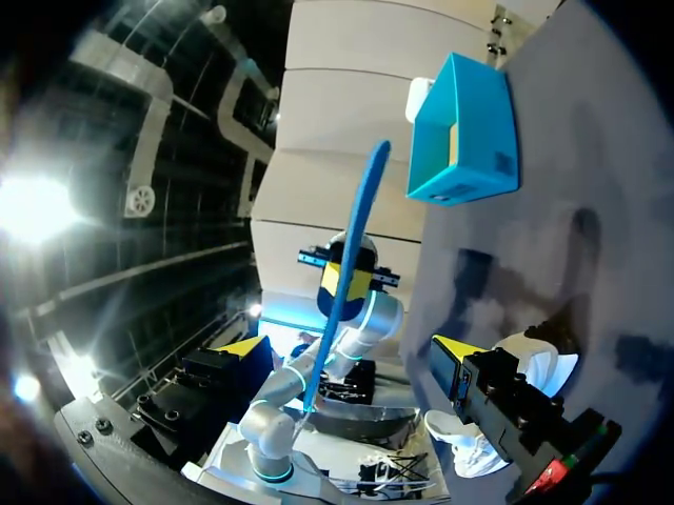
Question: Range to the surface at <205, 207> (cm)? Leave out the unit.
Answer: 397.1

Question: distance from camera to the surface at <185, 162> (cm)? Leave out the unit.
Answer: 300.7

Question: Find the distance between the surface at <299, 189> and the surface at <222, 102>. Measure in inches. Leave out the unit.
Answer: 149.4

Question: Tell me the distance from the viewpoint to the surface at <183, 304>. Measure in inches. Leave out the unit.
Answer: 143.2

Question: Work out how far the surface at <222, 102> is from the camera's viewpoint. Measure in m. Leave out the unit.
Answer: 3.159

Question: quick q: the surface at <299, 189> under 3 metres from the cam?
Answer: yes

